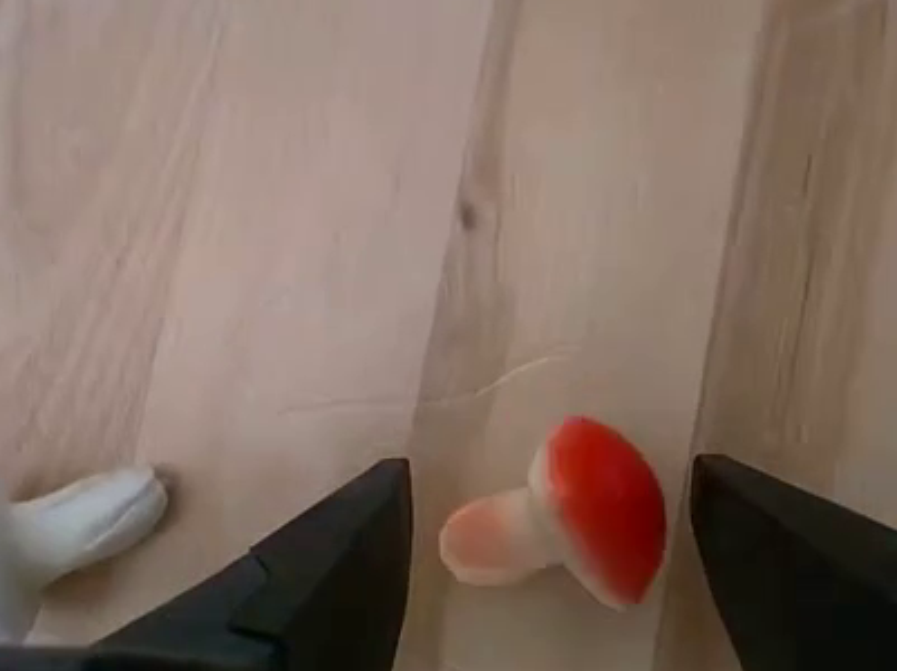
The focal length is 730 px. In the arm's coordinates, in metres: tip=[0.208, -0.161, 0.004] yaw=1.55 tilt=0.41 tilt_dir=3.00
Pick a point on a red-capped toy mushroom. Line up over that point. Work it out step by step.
Red-capped toy mushroom: at (569, 515)
Going straight down, the gripper lands at: (547, 496)
Offset right in the image: about 0.003 m
Offset up in the image: about -0.002 m
Image right, in the arm's axes = (cos(yaw), sin(yaw)) = (cos(1.55), sin(1.55)) = (0.021, 1.000)
Image up, in the arm's axes = (-sin(yaw), cos(yaw)) = (-1.000, 0.021)
Move = offset right * image right + offset up * image up = 0.003 * (0.021, 1.000) + (-0.002) * (-1.000, 0.021) = (0.002, 0.003) m
Goal = tip + move = (0.208, -0.161) + (0.002, 0.003) = (0.210, -0.158) m
Distance to move = sqrt(0.002^2 + 0.003^2) = 0.004 m
Lined up already (within 0.02 m)? 0.004 < 0.02, so yes
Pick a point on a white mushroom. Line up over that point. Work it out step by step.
White mushroom: at (12, 546)
Going straight down, the gripper lands at: (547, 496)
Offset right in the image: about -0.080 m
Offset up in the image: about -0.007 m
Image right, in the arm's axes = (cos(yaw), sin(yaw)) = (cos(1.55), sin(1.55)) = (0.021, 1.000)
Image up, in the arm's axes = (-sin(yaw), cos(yaw)) = (-1.000, 0.021)
Move = offset right * image right + offset up * image up = -0.080 * (0.021, 1.000) + (-0.007) * (-1.000, 0.021) = (0.005, -0.080) m
Goal = tip + move = (0.208, -0.161) + (0.005, -0.080) = (0.213, -0.241) m
Distance to move = sqrt(0.005^2 + (-0.080)^2) = 0.080 m
Lined up already (within 0.02 m)? 0.080 >= 0.02, so no
